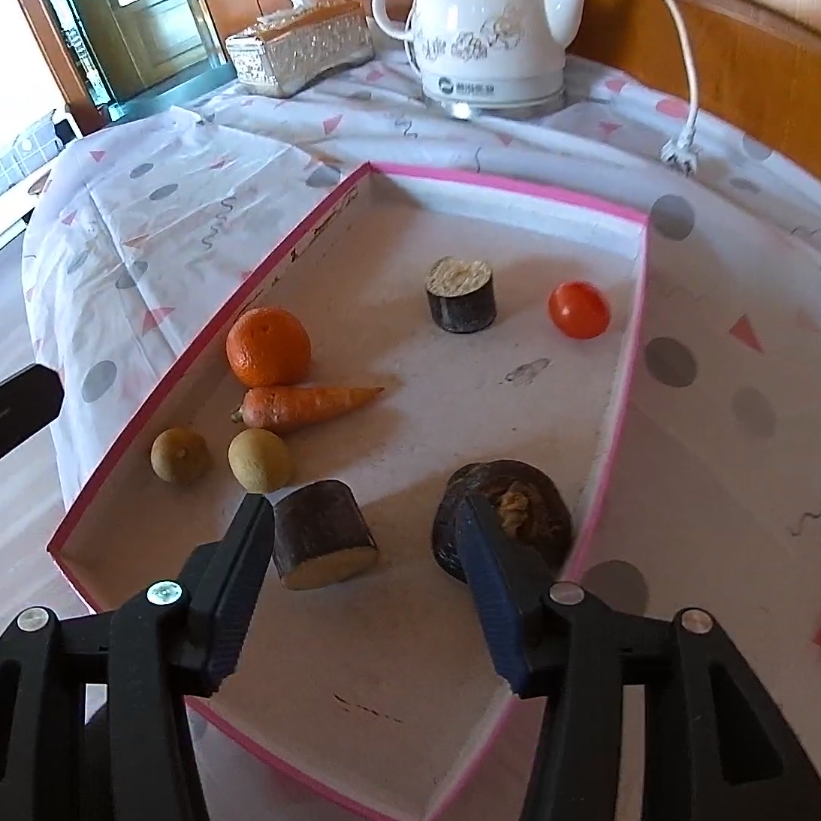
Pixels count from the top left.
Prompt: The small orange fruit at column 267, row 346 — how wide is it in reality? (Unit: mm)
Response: around 39 mm

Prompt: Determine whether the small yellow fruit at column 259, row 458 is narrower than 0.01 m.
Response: nope

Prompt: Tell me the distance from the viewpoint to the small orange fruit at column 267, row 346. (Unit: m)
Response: around 0.200 m

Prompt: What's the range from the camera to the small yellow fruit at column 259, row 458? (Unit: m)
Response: around 0.179 m

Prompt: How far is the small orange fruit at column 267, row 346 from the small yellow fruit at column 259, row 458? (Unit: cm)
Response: around 5.0 cm

